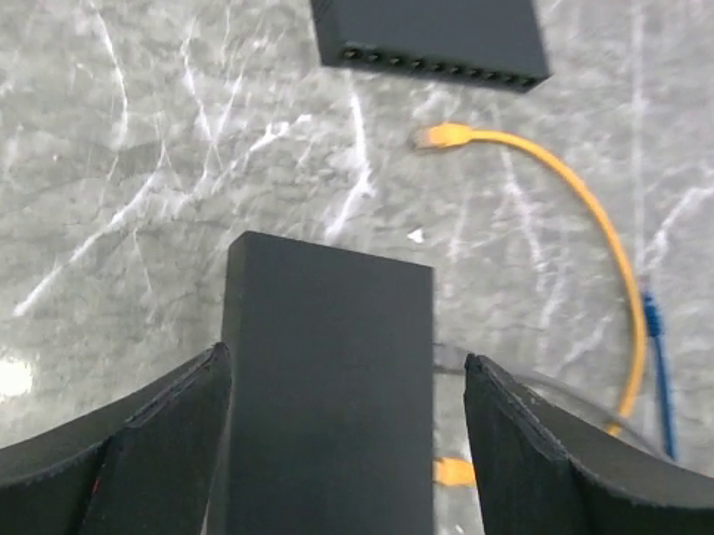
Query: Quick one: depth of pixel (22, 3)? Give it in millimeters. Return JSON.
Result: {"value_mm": 253}
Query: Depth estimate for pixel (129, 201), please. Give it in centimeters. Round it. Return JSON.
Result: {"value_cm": 25}
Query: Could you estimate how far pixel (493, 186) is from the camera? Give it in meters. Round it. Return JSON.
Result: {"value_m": 0.36}
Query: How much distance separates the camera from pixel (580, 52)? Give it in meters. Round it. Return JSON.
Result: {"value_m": 0.45}
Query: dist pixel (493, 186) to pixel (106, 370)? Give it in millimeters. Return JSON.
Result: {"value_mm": 247}
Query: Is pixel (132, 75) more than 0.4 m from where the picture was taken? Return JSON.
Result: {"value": false}
